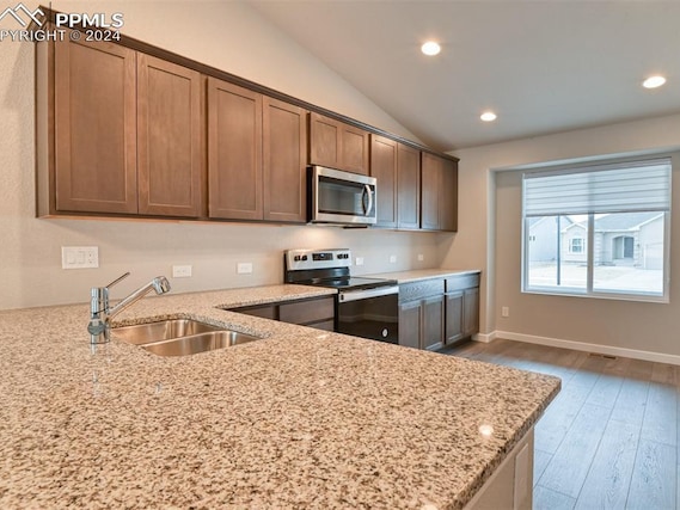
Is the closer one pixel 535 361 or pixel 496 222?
pixel 535 361

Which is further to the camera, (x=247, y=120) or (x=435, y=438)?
(x=247, y=120)

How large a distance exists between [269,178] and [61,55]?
126 cm

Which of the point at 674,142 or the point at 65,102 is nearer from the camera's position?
the point at 65,102

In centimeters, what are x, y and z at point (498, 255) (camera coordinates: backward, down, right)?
(-480, 0, 201)

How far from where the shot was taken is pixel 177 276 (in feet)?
8.61

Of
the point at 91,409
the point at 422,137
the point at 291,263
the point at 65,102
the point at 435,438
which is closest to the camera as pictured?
the point at 435,438

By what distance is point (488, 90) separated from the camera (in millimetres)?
3459

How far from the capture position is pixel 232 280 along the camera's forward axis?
9.59ft

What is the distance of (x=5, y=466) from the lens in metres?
0.58

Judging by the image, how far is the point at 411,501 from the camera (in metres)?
0.49

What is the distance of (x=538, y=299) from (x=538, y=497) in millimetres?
3096

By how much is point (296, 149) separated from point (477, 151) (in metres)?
2.70

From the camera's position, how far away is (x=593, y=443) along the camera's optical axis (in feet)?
7.55

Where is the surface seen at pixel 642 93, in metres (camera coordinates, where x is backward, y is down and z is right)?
(-3.18, -1.37, 2.57)

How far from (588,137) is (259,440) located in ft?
14.7

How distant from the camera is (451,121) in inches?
163

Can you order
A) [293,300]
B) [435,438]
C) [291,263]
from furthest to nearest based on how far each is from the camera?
[291,263]
[293,300]
[435,438]

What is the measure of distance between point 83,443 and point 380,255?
375cm

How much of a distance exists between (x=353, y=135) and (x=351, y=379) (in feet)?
9.23

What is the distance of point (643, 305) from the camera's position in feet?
12.6

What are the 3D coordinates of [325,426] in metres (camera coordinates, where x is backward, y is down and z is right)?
(-0.69, 0.31, -0.02)

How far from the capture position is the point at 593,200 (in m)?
4.11
